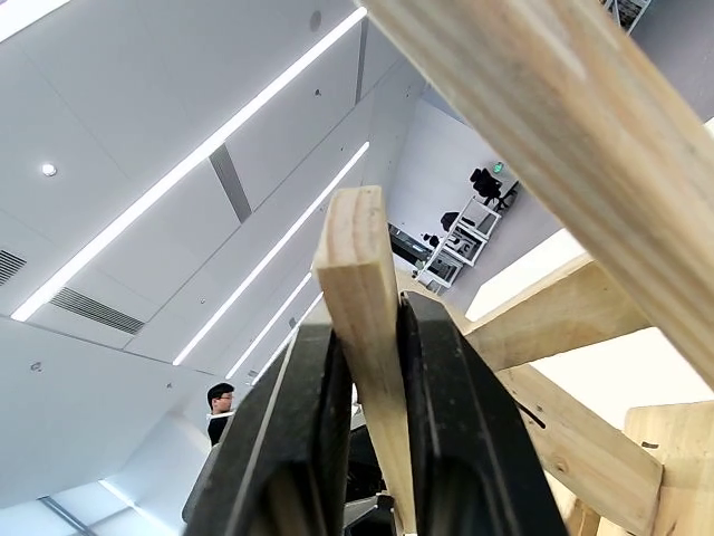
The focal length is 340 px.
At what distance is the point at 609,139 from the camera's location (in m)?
0.062

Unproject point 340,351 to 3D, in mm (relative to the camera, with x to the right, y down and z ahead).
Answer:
(-7, 15, 76)

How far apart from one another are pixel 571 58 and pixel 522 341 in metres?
0.101

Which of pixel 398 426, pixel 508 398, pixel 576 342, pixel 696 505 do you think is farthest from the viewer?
pixel 696 505

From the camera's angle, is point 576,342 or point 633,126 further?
point 576,342

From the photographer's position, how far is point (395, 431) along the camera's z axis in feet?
0.315

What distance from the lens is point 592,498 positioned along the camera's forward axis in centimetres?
18.6

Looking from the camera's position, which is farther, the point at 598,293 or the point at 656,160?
the point at 598,293

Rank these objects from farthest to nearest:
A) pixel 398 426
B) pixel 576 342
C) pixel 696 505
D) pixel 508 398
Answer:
pixel 696 505 → pixel 576 342 → pixel 398 426 → pixel 508 398

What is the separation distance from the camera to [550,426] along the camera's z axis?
0.193 metres

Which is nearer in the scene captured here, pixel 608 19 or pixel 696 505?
pixel 608 19

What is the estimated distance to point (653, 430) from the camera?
22.3 centimetres

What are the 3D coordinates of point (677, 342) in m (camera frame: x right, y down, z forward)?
(0.067, 0.013, 0.073)

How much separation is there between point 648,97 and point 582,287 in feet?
0.198

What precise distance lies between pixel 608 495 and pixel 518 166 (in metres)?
0.210

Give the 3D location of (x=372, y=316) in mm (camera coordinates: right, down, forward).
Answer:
(0, 7, 72)

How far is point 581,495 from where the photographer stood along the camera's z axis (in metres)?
0.187

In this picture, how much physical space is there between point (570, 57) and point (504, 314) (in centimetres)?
9.3

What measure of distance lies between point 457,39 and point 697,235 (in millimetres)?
57

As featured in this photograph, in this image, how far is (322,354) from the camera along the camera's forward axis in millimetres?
67

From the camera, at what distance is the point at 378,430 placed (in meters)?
0.096

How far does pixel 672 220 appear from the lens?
0.062m

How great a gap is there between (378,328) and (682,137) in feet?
0.237
